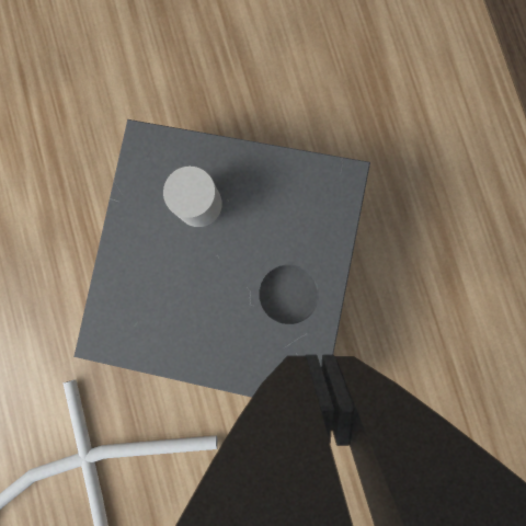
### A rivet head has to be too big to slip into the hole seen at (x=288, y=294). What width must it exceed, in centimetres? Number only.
2

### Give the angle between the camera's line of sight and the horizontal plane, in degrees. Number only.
85

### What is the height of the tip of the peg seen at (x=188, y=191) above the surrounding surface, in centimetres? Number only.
2

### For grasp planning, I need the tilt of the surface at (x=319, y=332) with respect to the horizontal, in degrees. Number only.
0

